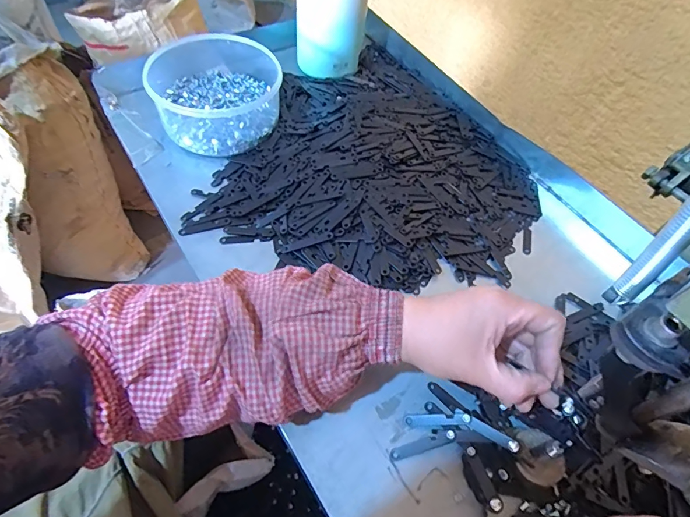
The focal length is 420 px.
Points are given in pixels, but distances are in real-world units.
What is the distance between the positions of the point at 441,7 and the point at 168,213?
1405 millimetres

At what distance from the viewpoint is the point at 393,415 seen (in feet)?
1.124

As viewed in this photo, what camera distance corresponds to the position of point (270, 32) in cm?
60.7

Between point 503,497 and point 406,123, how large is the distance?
1.340 feet

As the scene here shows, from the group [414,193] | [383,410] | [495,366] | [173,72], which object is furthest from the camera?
[173,72]

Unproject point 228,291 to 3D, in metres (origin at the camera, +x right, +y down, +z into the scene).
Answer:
(-0.085, 0.024, 0.309)

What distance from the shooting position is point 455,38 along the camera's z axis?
145.7 centimetres

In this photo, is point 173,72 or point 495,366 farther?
point 173,72

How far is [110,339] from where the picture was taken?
0.286 metres

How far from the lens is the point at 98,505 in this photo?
410 millimetres

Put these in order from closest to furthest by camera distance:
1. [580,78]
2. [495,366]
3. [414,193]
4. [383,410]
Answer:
[495,366]
[383,410]
[414,193]
[580,78]

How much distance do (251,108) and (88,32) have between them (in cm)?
96.0

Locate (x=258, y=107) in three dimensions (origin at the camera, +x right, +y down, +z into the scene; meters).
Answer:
(-0.104, -0.181, 0.505)

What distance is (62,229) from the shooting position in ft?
3.738

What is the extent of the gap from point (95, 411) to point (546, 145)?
1.385 meters

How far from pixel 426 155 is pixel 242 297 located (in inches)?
11.60

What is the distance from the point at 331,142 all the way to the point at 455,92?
0.201 metres

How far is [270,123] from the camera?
51.4cm

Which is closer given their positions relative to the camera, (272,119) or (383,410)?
(383,410)

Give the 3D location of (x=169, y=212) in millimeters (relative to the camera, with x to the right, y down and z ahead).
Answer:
(-184, -48, 441)

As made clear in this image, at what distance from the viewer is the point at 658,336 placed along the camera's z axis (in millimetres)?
169

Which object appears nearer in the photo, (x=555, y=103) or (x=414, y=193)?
(x=414, y=193)

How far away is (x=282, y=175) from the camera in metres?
0.470
